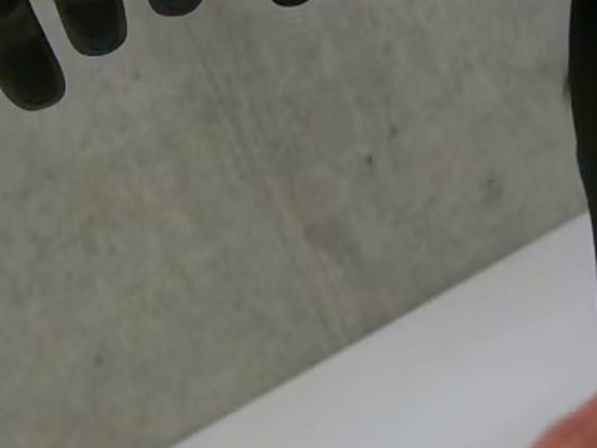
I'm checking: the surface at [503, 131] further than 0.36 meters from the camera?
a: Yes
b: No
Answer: a
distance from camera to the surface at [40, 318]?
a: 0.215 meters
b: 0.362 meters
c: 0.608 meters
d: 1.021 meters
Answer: c
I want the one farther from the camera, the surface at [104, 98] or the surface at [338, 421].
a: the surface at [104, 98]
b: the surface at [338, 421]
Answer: a
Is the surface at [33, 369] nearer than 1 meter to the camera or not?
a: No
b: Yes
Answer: b
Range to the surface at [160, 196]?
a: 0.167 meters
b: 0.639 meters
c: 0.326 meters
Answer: b
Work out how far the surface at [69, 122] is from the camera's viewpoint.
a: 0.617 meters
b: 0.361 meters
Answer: a
